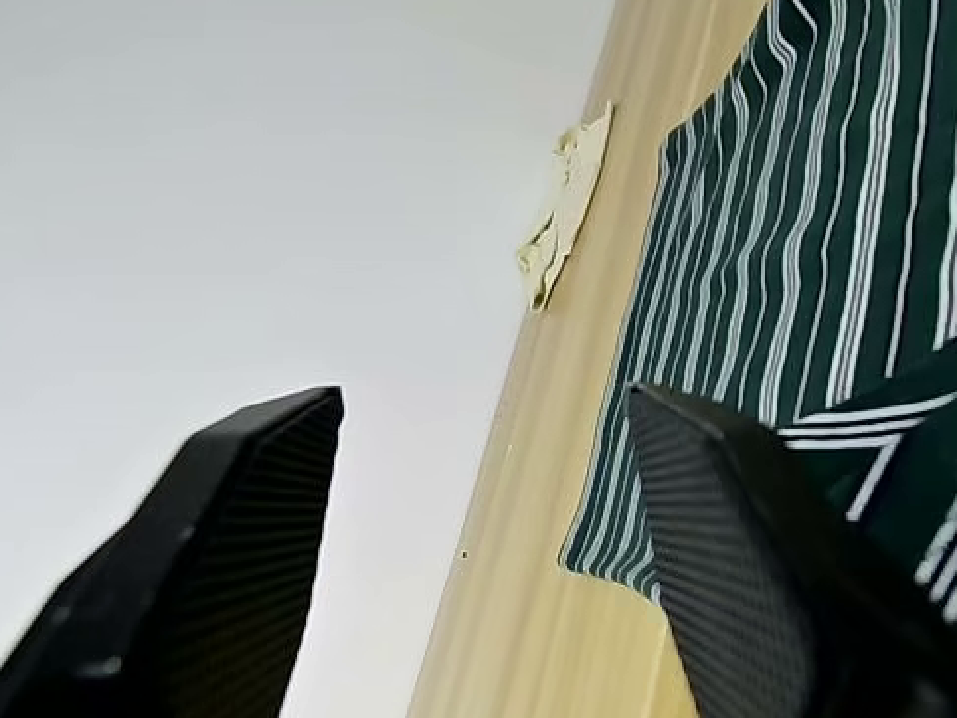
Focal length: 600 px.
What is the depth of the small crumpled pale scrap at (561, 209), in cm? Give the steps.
Actual size ≈ 21.7 cm
Endpoints: (528, 297), (595, 119)
Size in the image = √((595 - 528)² + (297 - 119)²) = 190 px
Depth = focal length · actual size / size in the image = 600 · 21.7 / 190 = 68.5 cm
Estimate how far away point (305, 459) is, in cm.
8.3
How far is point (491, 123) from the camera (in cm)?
76.0
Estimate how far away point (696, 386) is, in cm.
27.7
